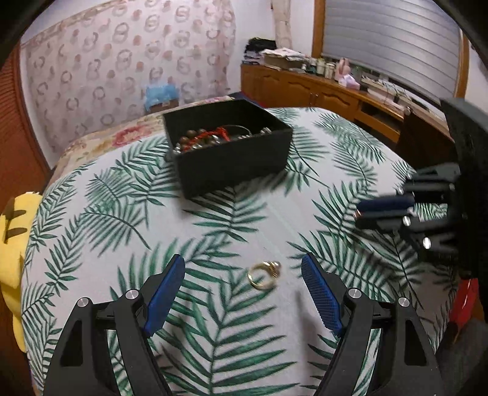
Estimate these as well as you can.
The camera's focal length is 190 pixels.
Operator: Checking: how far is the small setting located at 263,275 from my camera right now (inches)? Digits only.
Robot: 5.5
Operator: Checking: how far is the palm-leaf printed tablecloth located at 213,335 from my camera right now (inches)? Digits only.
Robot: 4.2
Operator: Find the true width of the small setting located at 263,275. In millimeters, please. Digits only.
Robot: 26
